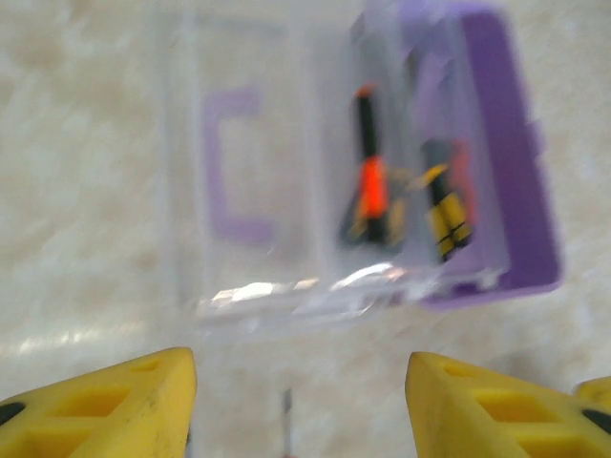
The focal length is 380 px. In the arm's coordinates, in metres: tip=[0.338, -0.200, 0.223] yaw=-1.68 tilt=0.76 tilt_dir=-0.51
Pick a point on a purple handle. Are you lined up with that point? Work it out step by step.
Purple handle: pixel (239, 102)
Going straight down, the gripper lands at: (205, 336)
Offset right in the picture: about 0.015 m
Offset up in the picture: about 0.196 m
Picture right, in the arm's axes = (cos(yaw), sin(yaw)) = (cos(-1.68), sin(-1.68)) = (-0.109, -0.994)
Picture up, in the arm's axes = (-sin(yaw), cos(yaw)) = (0.994, -0.109)
Move = offset right * picture right + offset up * picture up = 0.015 * (-0.109, -0.994) + 0.196 * (0.994, -0.109) = (0.193, -0.036) m
New position = tip + move = (0.338, -0.200) + (0.193, -0.036) = (0.531, -0.236) m
Length of the move = sqrt(0.193^2 + (-0.036)^2) = 0.196 m
Lined up (within 0.02 m)? 0.196 >= 0.02, so no
